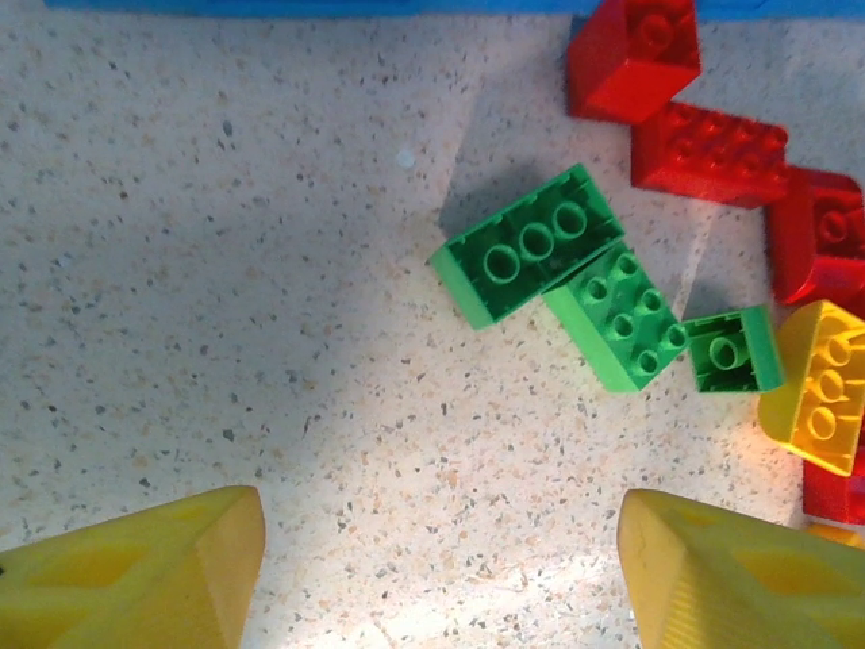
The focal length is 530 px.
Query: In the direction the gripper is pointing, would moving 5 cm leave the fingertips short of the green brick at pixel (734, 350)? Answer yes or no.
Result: yes
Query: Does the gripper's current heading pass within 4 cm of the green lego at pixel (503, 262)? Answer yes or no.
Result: yes
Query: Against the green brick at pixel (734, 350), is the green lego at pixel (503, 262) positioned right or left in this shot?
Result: left
